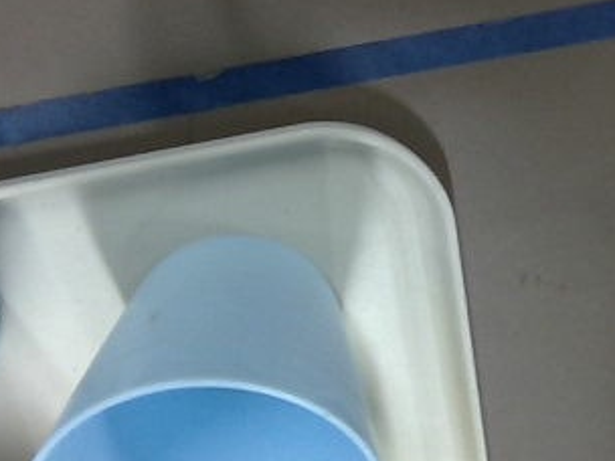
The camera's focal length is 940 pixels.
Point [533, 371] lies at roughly 28.6 centimetres from the camera.
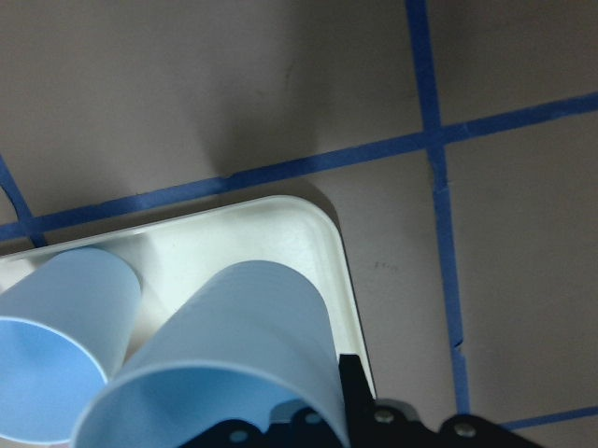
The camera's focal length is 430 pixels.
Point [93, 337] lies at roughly 19.7 centimetres from the camera.
